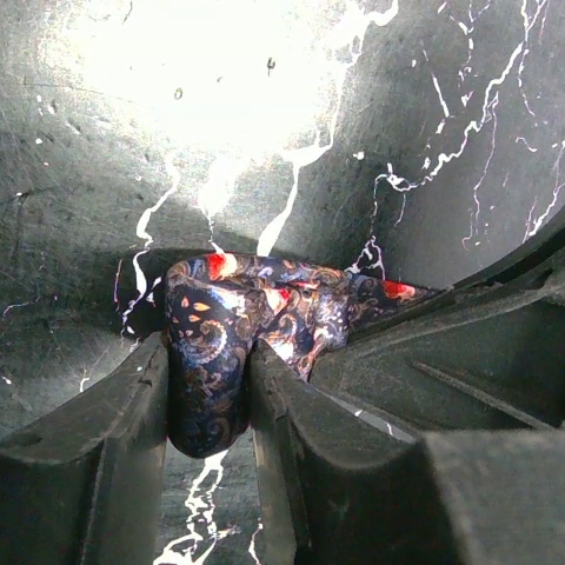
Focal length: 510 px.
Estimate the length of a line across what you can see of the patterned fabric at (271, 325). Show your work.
Real size ≈ 5.5 cm
Opposite edges: (217, 253), (309, 376)
Size in pixels = √((309 − 217)² + (376 − 253)²) = 154 px
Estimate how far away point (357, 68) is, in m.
0.183
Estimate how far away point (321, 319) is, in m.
0.185
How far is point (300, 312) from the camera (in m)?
0.180
